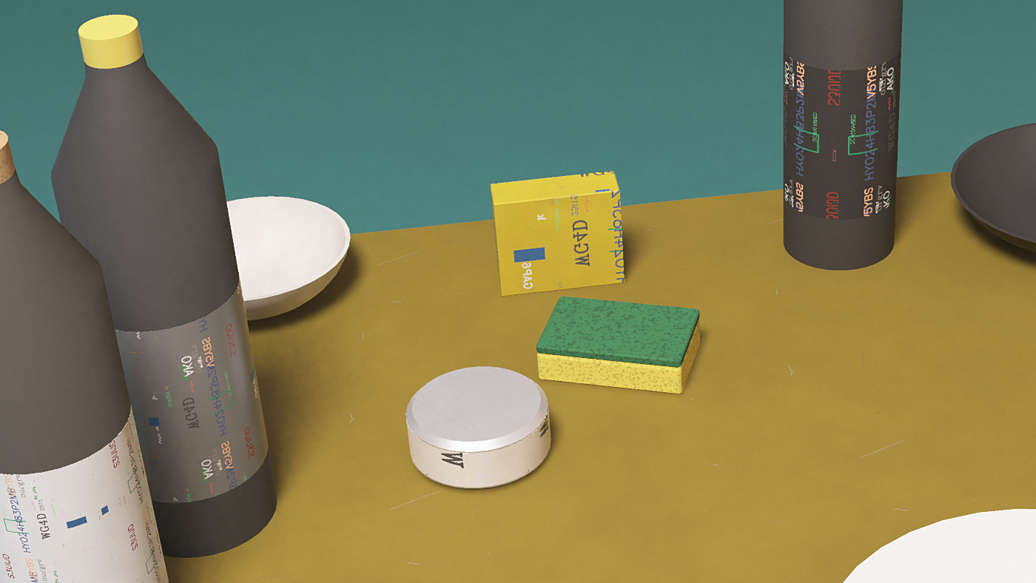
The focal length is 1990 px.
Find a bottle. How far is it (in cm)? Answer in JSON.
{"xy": [168, 293], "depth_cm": 104.4}
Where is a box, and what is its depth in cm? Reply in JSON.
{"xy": [558, 233], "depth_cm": 132.7}
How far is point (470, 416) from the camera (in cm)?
117.4
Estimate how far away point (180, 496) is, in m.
1.113
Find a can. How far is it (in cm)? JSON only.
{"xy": [478, 428], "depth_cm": 116.4}
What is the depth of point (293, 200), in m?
1.405
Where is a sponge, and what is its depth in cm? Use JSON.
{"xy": [619, 345], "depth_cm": 124.2}
